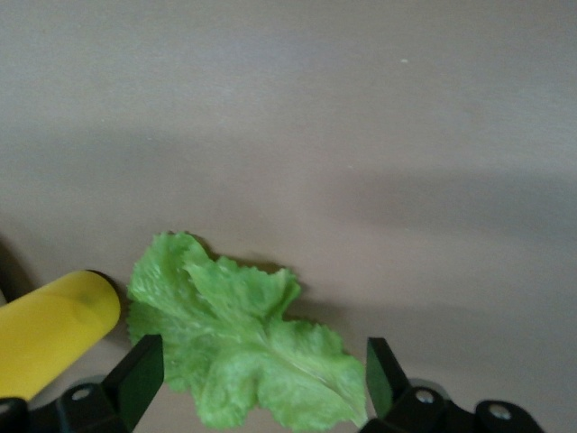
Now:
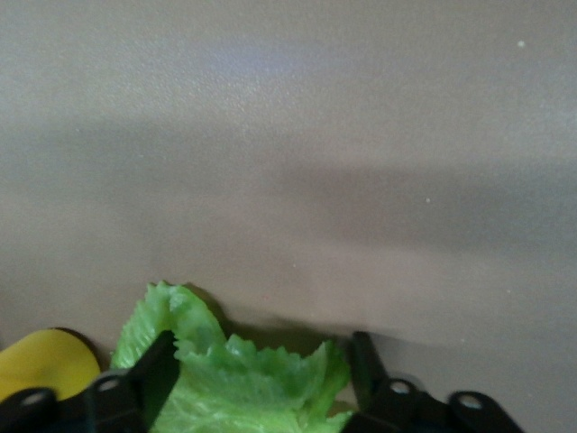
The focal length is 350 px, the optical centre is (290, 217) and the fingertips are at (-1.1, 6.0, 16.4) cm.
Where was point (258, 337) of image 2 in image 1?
[238, 260]
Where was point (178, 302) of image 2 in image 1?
[177, 244]
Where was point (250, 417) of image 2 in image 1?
[229, 329]
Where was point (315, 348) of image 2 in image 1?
[277, 270]
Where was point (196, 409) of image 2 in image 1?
[190, 326]
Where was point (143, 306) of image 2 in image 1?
[151, 249]
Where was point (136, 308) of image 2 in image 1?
[145, 252]
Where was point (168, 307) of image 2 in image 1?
[169, 250]
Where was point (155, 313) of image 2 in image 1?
[160, 254]
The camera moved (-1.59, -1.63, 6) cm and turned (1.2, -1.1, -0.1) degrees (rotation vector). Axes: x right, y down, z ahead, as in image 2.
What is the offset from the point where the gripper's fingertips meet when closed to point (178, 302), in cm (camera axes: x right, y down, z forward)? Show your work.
In image 1: (177, 244)
Lens distortion: small
Corrected for the turn = (177, 244) rotated by (-1.2, 1.1, 0.1) degrees = (184, 251)
Disparity in y = 251 - 302 = -51 px
Pixels from centre = 251 - 217 = 34 px
Depth = (focal length * move down - pixels from centre * move ahead) / disparity = (350 * (-1.63) - 34 * 6) / (-51) = (-570.5 - 204) / (-51) = -774.5 / (-51) = 15.2 cm
Right of the camera = (x - centre x) * depth / focal length = (178 - 290) * 15.2 / 350 = -4.9 cm
Down from the camera = (y - centre y) * depth / focal length = (302 - 217) * 15.2 / 350 = 3.7 cm
From the fingertips = (right, down, depth) - fingertips = (-4.9, 3.7, 15.2) - (-1.1, 6.0, 16.4) = (-3.8, -2.3, -1.2) cm
Between the fingers? no
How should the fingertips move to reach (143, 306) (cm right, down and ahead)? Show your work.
In image 1: (151, 249)
Lens distortion: small
Corrected for the turn = (151, 249) rotated by (-1.2, 1.1, 0.1) degrees = (158, 256)
Disparity in y = 256 - 306 = -50 px
Pixels from centre = 256 - 217 = 39 px
Depth = (focal length * move down - pixels from centre * move ahead) / disparity = (350 * (-1.63) - 39 * 6) / (-50) = (-570.5 - 234) / (-50) = -804.5 / (-50) = 16.1 cm
Right of the camera = (x - centre x) * depth / focal length = (143 - 290) * 16.1 / 350 = -6.8 cm
Down from the camera = (y - centre y) * depth / focal length = (306 - 217) * 16.1 / 350 = 4.1 cm
From the fingertips = (right, down, depth) - fingertips = (-6.8, 4.1, 16.1) - (-1.1, 6.0, 16.4) = (-5.7, -1.9, -0.3) cm
Between the fingers? no
